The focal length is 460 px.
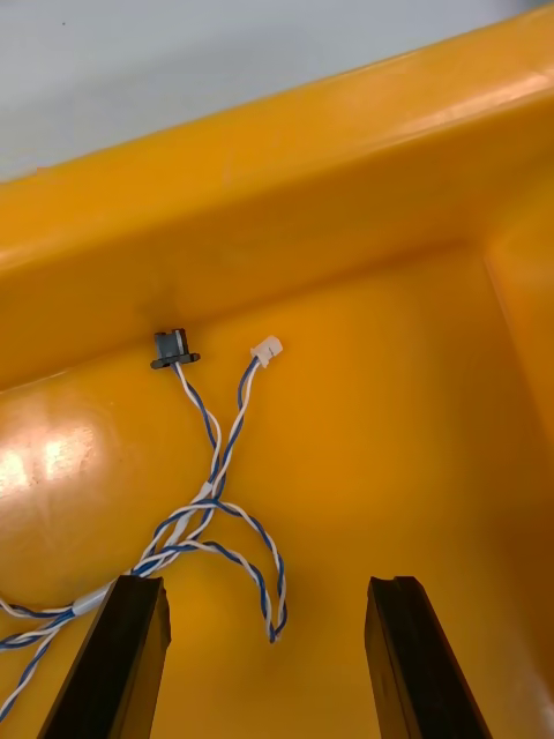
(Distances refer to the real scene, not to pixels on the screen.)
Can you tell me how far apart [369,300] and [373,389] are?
27mm

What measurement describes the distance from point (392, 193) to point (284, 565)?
104 mm

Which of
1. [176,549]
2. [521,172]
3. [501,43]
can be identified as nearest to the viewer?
[501,43]

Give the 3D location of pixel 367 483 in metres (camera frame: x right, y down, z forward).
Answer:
(0.030, 0.034, 0.135)

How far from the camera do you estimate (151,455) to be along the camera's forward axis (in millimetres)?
135

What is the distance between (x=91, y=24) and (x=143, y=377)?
120 mm

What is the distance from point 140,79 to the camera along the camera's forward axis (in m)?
0.149

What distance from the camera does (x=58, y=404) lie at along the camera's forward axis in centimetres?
13.6

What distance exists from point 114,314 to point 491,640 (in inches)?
5.49

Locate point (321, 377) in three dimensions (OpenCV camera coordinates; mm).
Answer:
(16, 2, 137)

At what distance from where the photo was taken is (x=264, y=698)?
5.13 inches

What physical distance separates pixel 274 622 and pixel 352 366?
0.255 feet

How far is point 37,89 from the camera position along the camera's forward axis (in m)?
0.149

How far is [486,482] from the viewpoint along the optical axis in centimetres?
13.5

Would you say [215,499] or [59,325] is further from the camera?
[215,499]

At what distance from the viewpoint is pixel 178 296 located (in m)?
0.110

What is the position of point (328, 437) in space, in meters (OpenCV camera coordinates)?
(0.018, 0.020, 0.136)

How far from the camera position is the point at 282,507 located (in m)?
0.134

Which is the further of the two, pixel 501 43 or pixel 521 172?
pixel 521 172

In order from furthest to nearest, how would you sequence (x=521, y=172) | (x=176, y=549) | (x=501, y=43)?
(x=176, y=549) → (x=521, y=172) → (x=501, y=43)

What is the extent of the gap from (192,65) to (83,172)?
0.335 feet

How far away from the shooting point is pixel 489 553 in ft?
0.438

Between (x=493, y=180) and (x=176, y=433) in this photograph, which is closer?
(x=493, y=180)
